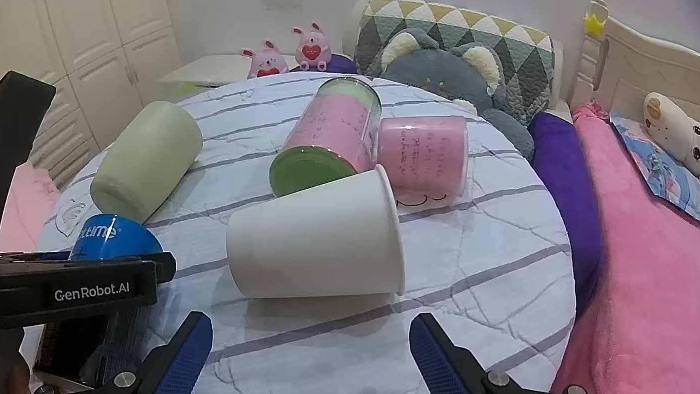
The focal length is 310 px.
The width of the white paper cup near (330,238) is 55 millimeters.
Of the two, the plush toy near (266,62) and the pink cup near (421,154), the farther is the plush toy.
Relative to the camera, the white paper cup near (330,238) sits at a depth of 142 millimeters.
